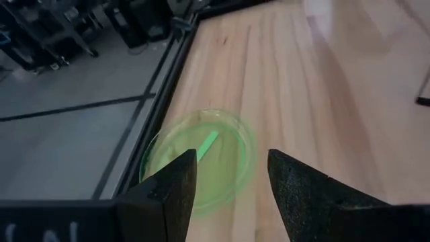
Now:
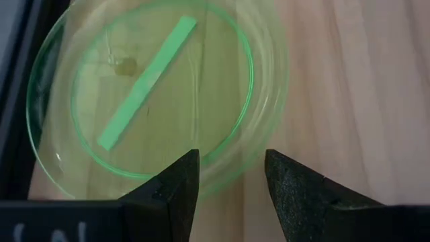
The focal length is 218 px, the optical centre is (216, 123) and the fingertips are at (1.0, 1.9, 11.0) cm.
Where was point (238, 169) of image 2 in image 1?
[233, 196]
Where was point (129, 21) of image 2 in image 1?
[188, 134]
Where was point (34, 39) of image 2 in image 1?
[145, 145]
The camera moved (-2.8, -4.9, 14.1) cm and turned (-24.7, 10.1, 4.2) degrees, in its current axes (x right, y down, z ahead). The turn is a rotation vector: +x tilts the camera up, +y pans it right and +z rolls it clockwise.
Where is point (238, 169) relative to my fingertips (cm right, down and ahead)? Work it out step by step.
In image 1: (233, 196)
Lens distortion: small
Corrected for the turn = (233, 196) rotated by (24.7, -10.1, -4.2) degrees = (196, 99)
Shift in y = 99 - 169 = -70 px
Pixels from centre = 99 - 123 = -24 px
Depth = (focal length * move down - pixels from centre * move ahead) / shift = (218 * (-4.9) - (-24) * 14.1) / (-70) = (-1068.2 - (-338.4)) / (-70) = -729.8 / (-70) = 10.4 cm
Right of the camera = (x - centre x) * depth / focal length = (238 - 216) * 10.4 / 218 = 1.0 cm
Down from the camera = (y - centre y) * depth / focal length = (169 - 123) * 10.4 / 218 = 2.2 cm
From the fingertips = (right, down, depth) - fingertips = (1.0, 2.2, 10.4) - (1.0, 1.9, 11.0) = (0.0, 0.3, -0.6) cm
Between the fingers? yes
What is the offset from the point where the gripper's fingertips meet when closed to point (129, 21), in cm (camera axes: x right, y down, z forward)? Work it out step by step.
In image 1: (188, 134)
Lens distortion: too large to triangulate
Depth by eye: about 14.6 cm
Right of the camera = (x - centre x) * depth / focal length = (129 - 216) * 14.6 / 218 = -5.8 cm
Down from the camera = (y - centre y) * depth / focal length = (21 - 123) * 14.6 / 218 = -6.8 cm
From the fingertips = (right, down, depth) - fingertips = (-5.8, -6.8, 14.6) - (1.0, 1.9, 11.0) = (-6.8, -8.7, 3.6) cm
Between the fingers? no
